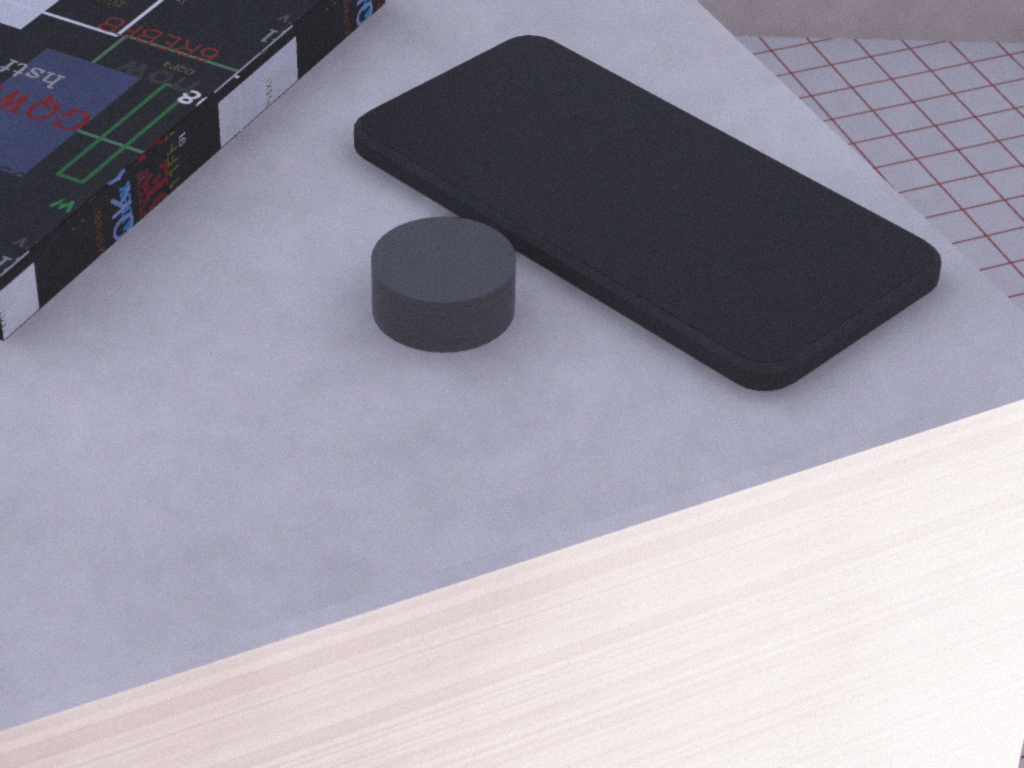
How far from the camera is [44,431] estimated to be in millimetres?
608

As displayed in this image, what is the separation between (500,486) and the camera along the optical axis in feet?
1.955

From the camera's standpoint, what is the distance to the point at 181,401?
617 millimetres

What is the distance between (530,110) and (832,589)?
0.156 meters

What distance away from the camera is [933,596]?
0.651 metres

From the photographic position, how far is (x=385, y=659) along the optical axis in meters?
0.574

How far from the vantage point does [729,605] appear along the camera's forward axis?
617 millimetres

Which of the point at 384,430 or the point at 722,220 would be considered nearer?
the point at 384,430

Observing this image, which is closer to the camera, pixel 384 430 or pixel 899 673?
pixel 384 430

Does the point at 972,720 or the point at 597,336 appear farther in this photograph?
the point at 972,720

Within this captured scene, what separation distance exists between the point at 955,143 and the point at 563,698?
2.670 metres

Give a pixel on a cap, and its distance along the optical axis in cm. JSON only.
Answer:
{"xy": [443, 284], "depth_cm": 62.9}

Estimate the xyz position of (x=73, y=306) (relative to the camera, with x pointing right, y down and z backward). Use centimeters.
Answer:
(-10.6, -1.9, -64.5)

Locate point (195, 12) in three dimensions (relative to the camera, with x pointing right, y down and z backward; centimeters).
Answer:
(-8.5, -10.0, -71.8)

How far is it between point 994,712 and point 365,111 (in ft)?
0.754

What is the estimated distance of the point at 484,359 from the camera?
24.85 inches

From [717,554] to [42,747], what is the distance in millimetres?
159

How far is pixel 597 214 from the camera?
0.664 meters
